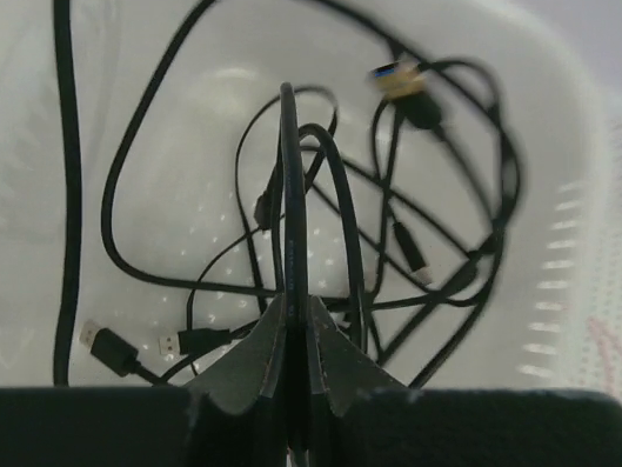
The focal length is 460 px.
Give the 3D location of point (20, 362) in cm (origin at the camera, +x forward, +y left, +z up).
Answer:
(23.3, 15.2, -6.7)

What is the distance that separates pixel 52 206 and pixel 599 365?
0.450 m

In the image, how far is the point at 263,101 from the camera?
1.163ft

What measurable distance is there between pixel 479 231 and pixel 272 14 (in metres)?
0.200

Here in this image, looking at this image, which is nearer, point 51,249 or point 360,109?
point 51,249

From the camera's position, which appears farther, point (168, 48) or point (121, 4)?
point (168, 48)

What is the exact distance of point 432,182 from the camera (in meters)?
0.357

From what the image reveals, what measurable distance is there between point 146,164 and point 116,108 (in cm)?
5.1

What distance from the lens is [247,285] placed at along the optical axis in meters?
0.335

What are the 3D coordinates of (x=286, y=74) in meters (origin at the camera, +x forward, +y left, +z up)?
(0.339, 0.018, 0.115)

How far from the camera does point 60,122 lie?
21.1cm

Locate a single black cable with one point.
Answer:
[289,187]

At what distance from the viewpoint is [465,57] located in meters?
0.287

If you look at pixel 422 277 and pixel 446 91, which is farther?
pixel 422 277

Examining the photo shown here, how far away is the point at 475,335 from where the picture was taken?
0.918 ft

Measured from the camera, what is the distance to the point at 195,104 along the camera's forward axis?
33.9 centimetres

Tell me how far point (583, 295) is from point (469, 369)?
0.075m

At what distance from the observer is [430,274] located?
0.355 metres
